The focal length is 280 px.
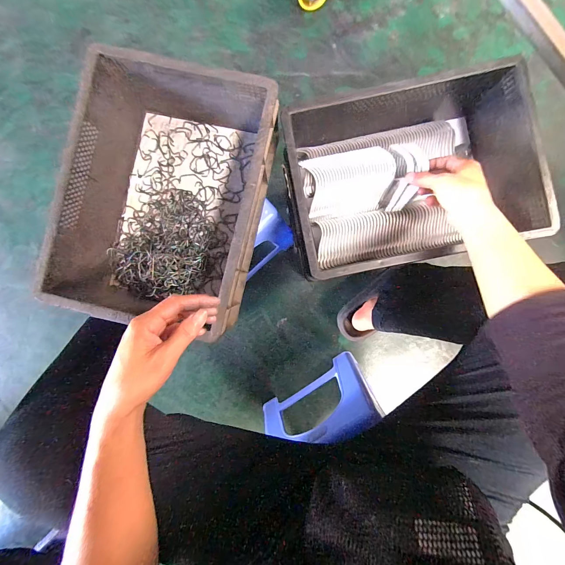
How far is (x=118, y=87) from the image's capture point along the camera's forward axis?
0.390 metres

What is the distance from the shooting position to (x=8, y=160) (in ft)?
2.285

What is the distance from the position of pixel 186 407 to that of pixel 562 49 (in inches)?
42.90

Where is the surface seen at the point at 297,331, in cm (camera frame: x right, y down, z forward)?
(3.9, 12.5, 71.0)

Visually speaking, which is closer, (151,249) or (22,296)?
(151,249)

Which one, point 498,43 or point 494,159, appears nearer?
point 494,159

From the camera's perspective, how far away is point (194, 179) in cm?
46.0

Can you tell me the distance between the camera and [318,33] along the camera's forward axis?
69.6cm

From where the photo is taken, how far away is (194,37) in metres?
0.706

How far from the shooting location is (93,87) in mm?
354

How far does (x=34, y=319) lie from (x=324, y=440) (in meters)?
0.804

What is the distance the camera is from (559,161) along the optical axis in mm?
656

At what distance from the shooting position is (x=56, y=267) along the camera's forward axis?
0.360 metres

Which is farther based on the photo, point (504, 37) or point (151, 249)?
point (504, 37)

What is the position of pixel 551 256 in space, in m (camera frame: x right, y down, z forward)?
(0.683, -0.067, 0.702)

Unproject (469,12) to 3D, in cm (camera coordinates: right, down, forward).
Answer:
(46.0, -66.5, 68.2)

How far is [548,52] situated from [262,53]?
585 millimetres

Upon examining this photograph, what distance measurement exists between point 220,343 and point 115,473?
1.564 ft

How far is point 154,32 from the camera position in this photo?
671 mm

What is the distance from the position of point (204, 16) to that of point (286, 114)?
1.873 ft

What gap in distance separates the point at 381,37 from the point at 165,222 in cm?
71.7
